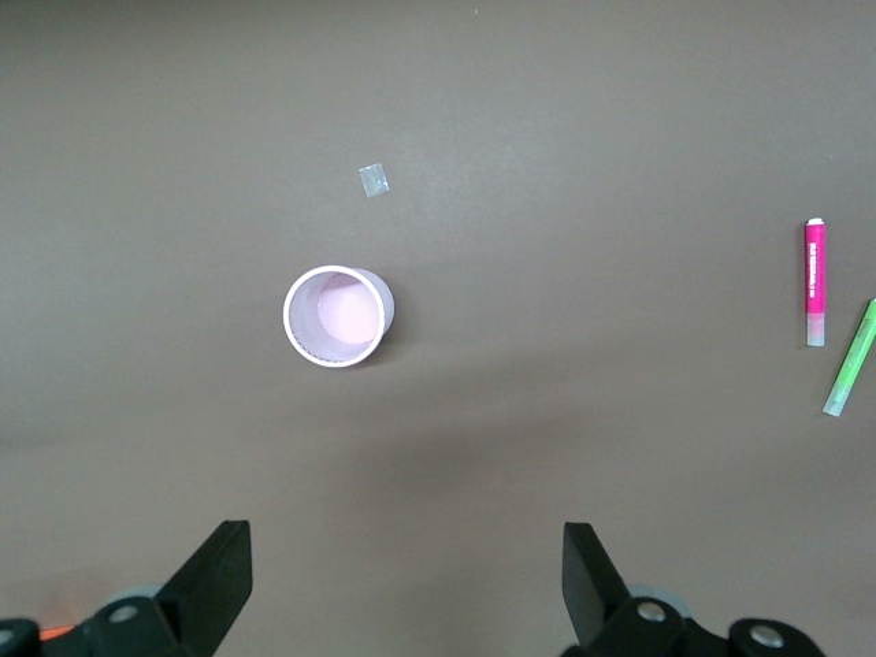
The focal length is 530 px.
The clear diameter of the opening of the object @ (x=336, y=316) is 0.082 m.
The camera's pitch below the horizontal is 83°.
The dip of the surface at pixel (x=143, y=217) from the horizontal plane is 0°.
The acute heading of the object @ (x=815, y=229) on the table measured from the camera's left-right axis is 83°.
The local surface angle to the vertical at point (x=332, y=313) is 88°.
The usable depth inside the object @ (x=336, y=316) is 0.091 m.
